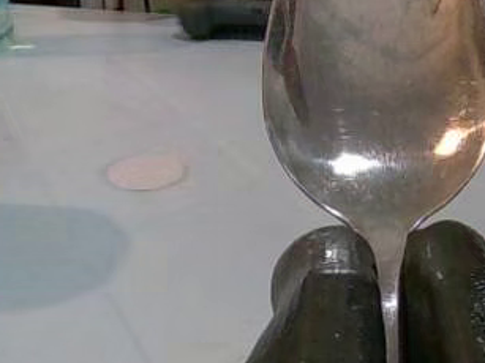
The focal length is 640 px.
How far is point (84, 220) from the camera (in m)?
0.329
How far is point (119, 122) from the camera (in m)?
0.437
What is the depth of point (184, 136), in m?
0.425
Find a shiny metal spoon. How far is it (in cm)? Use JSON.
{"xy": [379, 59], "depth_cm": 11.3}
